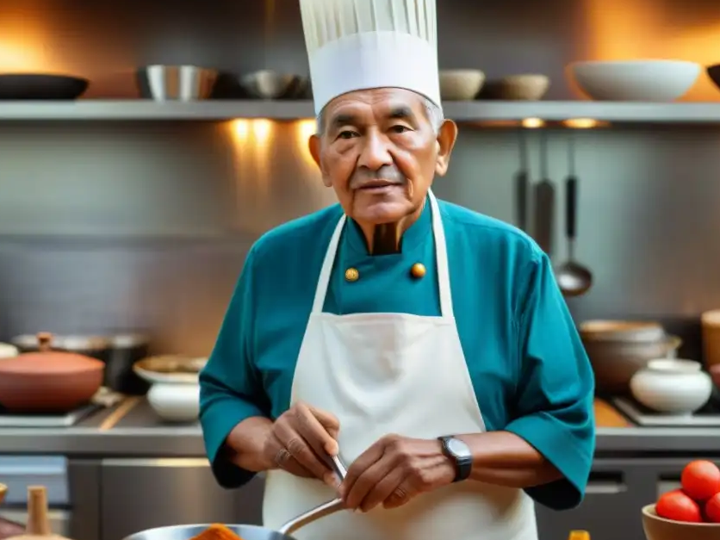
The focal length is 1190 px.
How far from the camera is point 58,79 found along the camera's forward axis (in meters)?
3.24

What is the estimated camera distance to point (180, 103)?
318cm

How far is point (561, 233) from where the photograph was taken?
356 centimetres

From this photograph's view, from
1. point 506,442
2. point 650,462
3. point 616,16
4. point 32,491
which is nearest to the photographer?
point 32,491

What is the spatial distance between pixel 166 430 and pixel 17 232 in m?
0.99

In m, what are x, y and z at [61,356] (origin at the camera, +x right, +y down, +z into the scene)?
(-0.78, 0.23, 3.11)

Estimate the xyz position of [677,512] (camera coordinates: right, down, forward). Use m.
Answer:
(0.42, 0.32, 1.58)

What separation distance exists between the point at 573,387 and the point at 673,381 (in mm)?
1241

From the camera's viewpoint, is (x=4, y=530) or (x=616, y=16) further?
(x=616, y=16)

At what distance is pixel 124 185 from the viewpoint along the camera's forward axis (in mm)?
3587

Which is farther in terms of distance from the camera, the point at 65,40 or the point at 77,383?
the point at 65,40

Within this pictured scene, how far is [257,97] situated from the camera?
11.0 feet

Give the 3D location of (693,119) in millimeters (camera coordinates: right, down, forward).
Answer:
(893, -403, 3192)

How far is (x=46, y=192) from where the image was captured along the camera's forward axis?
3596 mm

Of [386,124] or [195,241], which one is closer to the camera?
[386,124]

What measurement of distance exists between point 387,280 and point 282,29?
5.64ft

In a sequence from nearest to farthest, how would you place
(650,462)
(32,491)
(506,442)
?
(32,491)
(506,442)
(650,462)

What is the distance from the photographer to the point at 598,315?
3606mm

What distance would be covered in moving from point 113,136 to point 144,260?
382 millimetres

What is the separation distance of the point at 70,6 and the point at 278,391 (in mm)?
1984

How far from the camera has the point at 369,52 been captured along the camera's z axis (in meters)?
1.91

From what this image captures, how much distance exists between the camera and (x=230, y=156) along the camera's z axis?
357cm

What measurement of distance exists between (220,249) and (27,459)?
3.06 ft
